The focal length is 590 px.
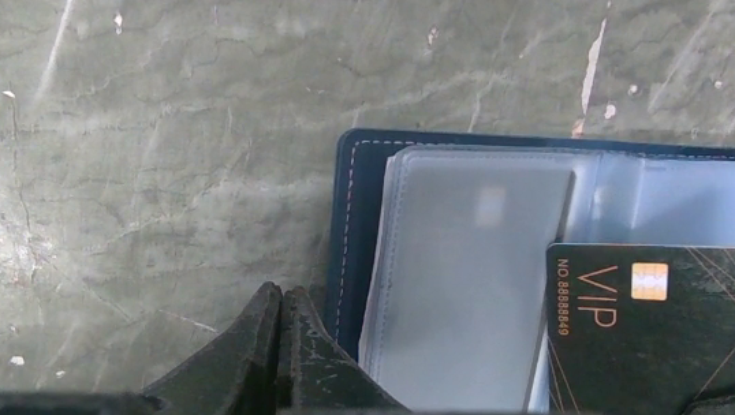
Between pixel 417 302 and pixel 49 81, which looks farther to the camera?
pixel 417 302

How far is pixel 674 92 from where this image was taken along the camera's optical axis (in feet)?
0.592

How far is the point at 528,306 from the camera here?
17.5 cm

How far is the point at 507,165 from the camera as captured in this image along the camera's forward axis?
0.162 meters

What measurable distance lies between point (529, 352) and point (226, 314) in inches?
3.55

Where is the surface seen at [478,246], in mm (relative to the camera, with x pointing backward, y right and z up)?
(-164, 30, -11)

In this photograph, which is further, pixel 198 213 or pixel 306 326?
pixel 198 213

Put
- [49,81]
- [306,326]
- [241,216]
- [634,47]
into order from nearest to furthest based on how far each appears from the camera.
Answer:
[306,326] < [49,81] < [241,216] < [634,47]

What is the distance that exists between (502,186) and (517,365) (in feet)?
0.183

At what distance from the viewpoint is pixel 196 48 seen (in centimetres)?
13.7

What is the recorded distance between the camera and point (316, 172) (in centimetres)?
15.4

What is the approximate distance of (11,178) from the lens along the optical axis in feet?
0.431

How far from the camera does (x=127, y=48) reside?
0.434 feet

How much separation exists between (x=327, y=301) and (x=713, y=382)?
10.8cm

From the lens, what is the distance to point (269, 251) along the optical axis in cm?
15.6

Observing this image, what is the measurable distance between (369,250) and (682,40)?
10.8cm

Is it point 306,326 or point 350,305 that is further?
point 350,305

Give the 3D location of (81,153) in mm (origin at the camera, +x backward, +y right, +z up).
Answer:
(-135, -68, 13)

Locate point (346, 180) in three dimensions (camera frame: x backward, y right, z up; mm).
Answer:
(-151, -6, 7)

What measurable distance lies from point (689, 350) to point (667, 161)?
0.053m

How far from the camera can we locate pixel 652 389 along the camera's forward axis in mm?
174

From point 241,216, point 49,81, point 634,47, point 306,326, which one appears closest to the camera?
point 306,326

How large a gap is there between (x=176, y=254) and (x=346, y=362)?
0.239 feet
